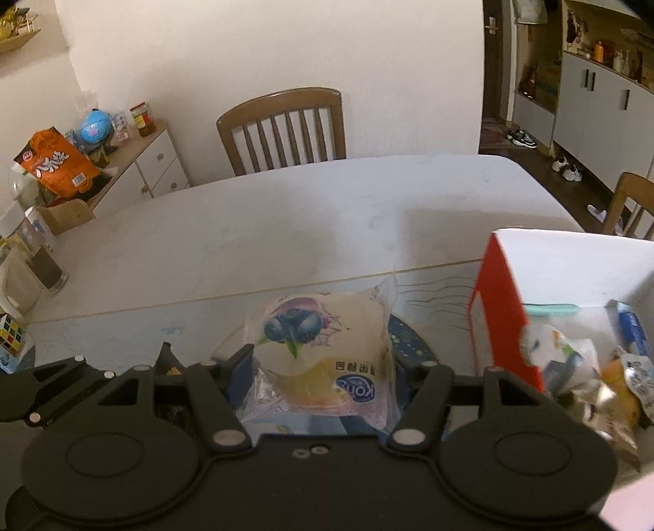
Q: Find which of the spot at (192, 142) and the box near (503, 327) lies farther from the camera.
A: The spot at (192, 142).
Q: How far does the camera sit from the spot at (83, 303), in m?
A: 0.404 m.
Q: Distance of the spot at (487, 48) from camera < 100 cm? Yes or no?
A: No.
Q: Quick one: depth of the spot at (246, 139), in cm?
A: 102.2 cm.
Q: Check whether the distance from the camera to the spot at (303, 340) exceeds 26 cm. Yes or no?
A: No.
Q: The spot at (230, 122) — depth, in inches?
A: 36.6 in.
